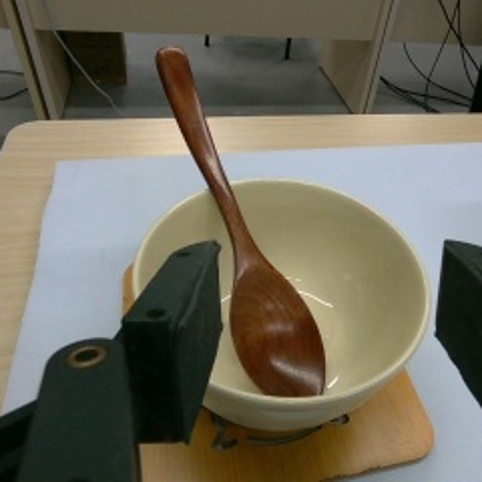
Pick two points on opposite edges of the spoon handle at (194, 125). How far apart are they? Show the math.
Actual span ≈ 11.1 cm
Edges: (166, 49), (244, 260)
Span in the image = √((244 − 166)² + (260 − 49)²) = 225 px
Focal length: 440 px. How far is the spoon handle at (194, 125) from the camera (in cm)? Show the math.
Distance = focal length × actual span ÷ span in the image = 440 × 11.1 ÷ 225 = 21.7 cm
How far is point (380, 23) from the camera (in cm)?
159.1
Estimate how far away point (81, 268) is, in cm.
25.7
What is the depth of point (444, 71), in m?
2.331
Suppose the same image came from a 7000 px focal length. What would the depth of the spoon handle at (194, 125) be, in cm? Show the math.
Distance = focal length × actual span ÷ span in the image = 7000 × 11.1 ÷ 225 = 345.3 cm
